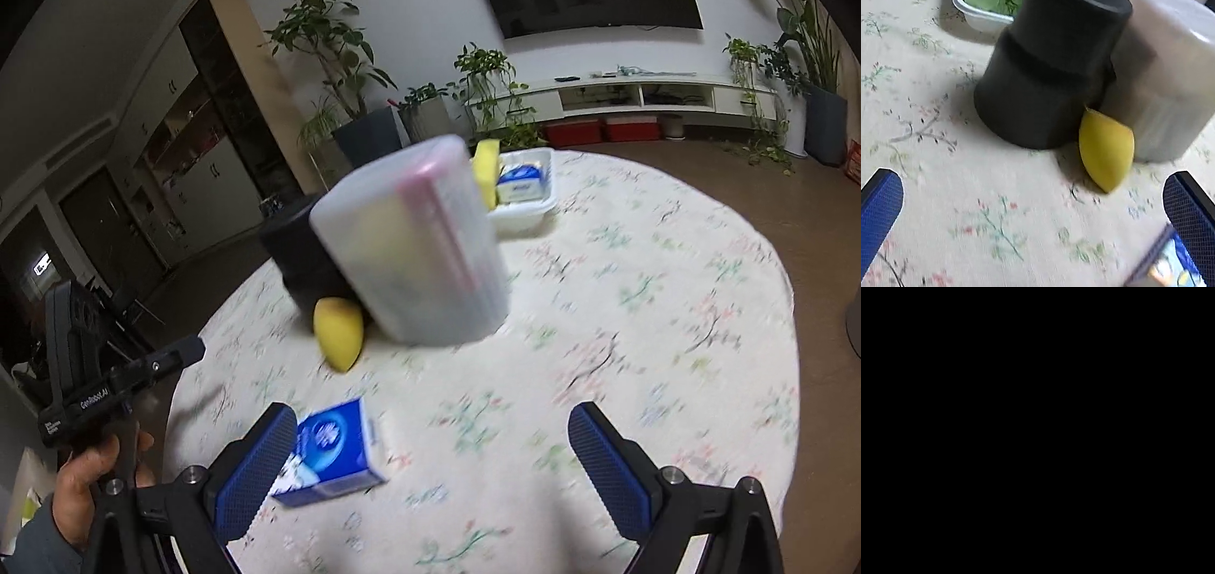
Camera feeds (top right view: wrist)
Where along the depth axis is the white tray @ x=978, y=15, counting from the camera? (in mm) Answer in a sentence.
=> It's about 269 millimetres away.
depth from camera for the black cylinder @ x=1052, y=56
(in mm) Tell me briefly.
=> Approximately 183 millimetres.
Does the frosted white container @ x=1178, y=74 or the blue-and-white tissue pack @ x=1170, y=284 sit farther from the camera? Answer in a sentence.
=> My answer is the frosted white container.
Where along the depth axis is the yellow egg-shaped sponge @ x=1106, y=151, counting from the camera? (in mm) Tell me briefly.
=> Roughly 208 millimetres.
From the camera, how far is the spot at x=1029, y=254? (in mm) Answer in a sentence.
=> It's about 176 millimetres away.
